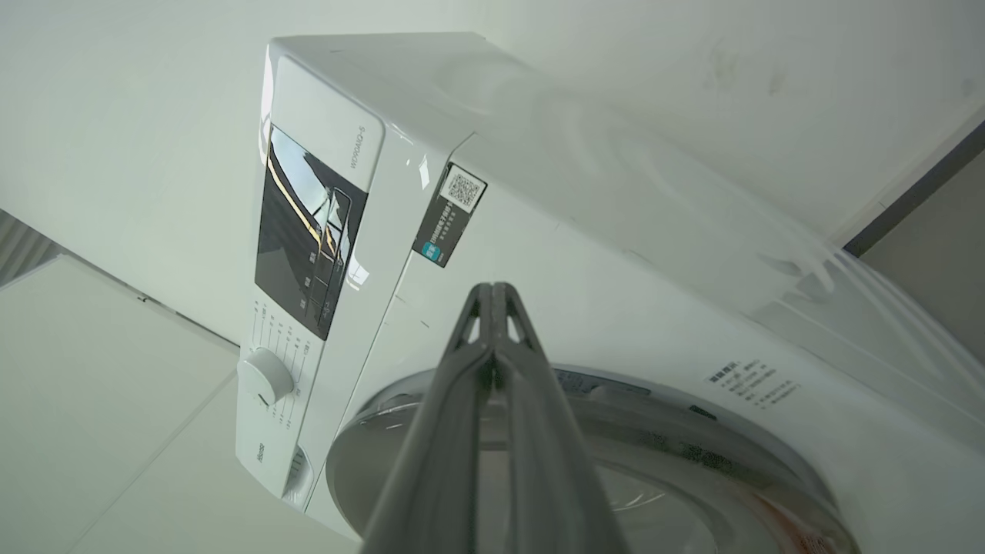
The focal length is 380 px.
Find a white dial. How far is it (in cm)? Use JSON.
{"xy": [265, 378], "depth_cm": 37.1}
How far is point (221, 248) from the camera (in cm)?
133.6
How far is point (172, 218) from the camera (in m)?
1.319
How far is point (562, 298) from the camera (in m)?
0.245
